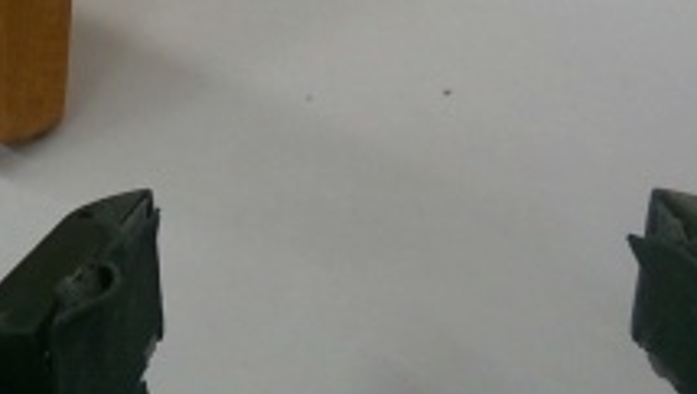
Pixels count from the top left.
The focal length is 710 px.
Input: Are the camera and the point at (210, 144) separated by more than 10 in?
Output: No
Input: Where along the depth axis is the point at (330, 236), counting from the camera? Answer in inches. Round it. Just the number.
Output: 7
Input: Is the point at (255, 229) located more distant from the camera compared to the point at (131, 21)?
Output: No
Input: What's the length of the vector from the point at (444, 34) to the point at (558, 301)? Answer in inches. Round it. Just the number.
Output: 4
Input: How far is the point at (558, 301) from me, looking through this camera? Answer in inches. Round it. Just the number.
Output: 6
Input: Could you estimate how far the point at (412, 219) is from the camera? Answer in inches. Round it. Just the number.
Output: 7
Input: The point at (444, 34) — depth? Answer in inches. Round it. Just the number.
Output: 9
